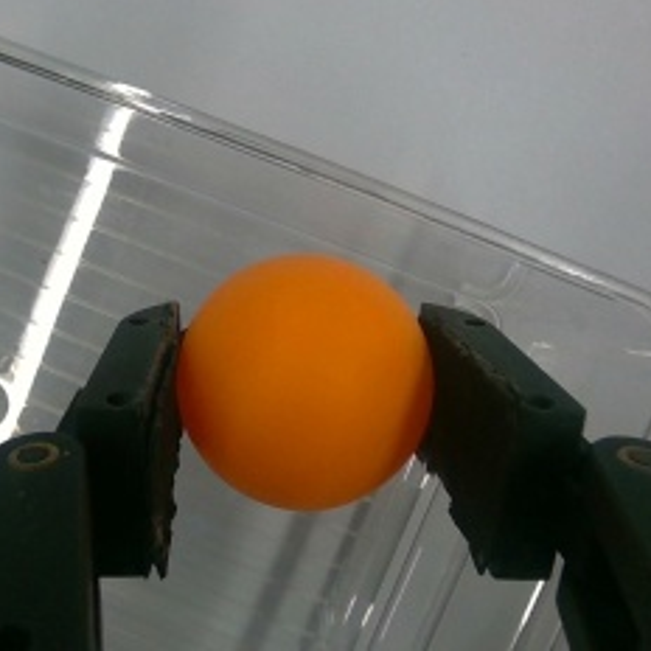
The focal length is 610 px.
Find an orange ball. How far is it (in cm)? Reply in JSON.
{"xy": [301, 366], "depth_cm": 7.6}
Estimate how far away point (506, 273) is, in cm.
16.5
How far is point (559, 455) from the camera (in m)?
0.067
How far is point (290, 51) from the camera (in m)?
0.167
